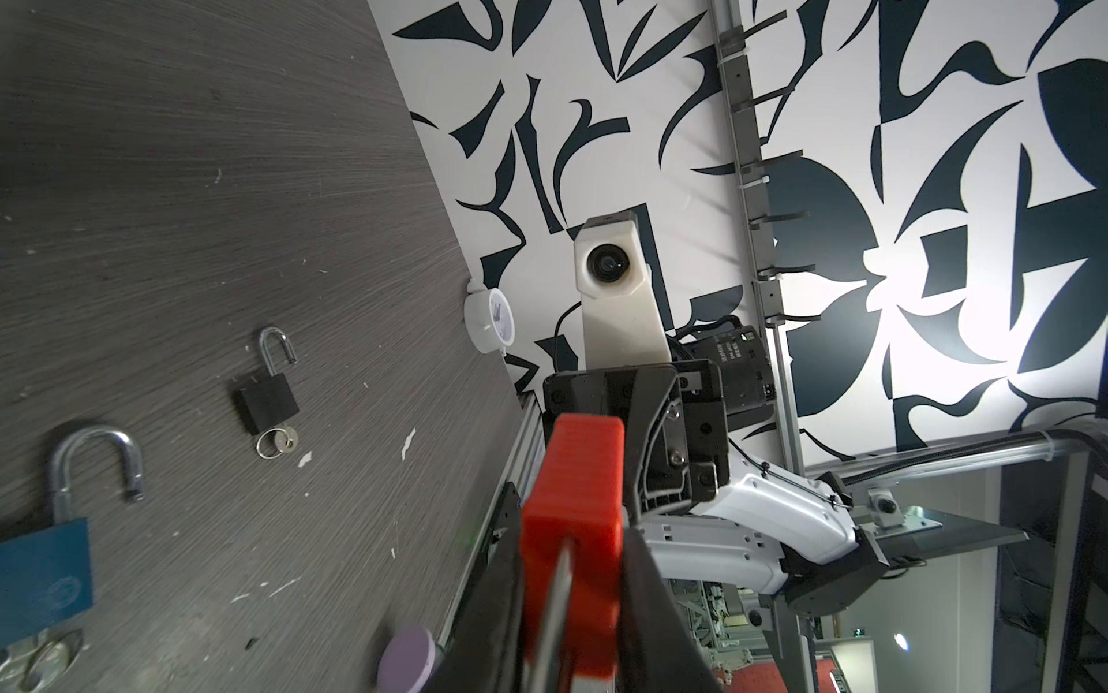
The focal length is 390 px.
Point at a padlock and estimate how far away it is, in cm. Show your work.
Location: (267, 408)
Endpoints: (264, 327), (267, 430)
Span in pixels = √((267 − 264)² + (430 − 327)²) = 103 px
Real span ≈ 6.5 cm
Depth = focal length × real span ÷ span in pixels = 390 × 6.5 ÷ 103 = 24.6 cm
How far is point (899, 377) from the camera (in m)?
0.66
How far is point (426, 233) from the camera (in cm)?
51.2
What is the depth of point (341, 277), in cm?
34.7
